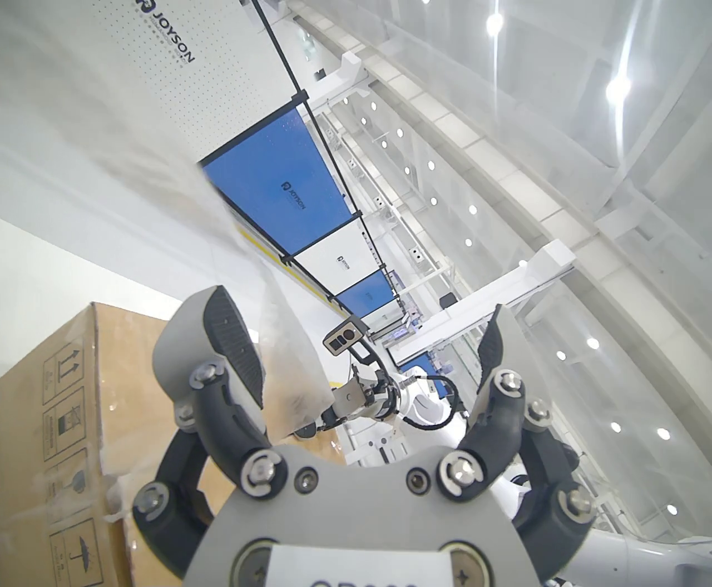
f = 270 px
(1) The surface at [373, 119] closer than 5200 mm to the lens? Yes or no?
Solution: No.
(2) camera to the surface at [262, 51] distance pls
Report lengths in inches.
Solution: Roughly 65.8 in.
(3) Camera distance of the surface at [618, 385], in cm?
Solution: Roughly 433.6 cm.
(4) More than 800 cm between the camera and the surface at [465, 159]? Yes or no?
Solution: No.
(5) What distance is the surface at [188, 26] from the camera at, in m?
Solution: Roughly 1.431 m.
